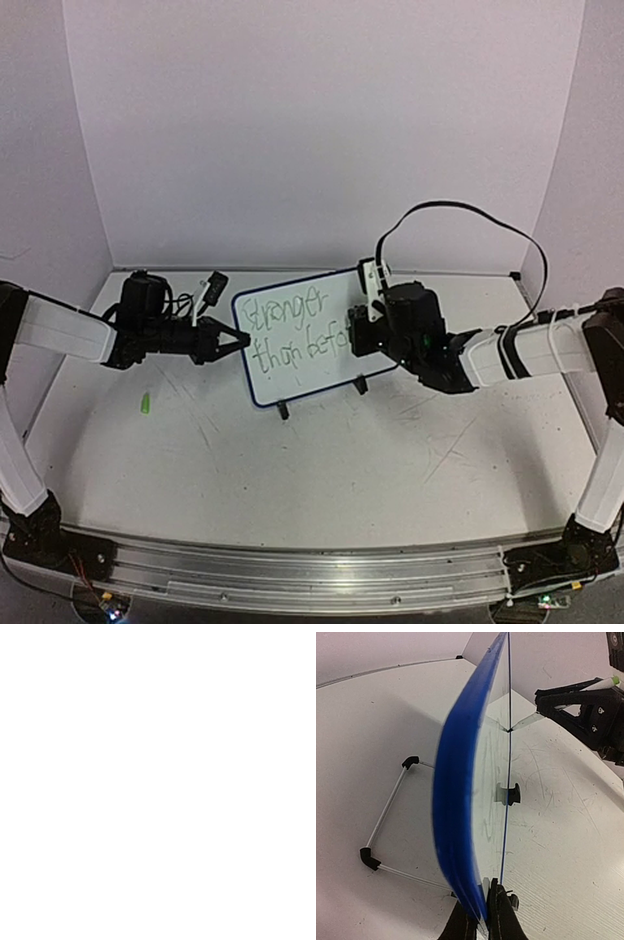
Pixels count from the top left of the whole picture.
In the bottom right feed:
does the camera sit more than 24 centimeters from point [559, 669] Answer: yes
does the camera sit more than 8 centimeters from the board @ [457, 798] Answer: no
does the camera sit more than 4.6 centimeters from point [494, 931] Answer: yes
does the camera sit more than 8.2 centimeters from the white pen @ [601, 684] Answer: yes
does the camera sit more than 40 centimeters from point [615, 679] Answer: no
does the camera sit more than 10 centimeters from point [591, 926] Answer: yes
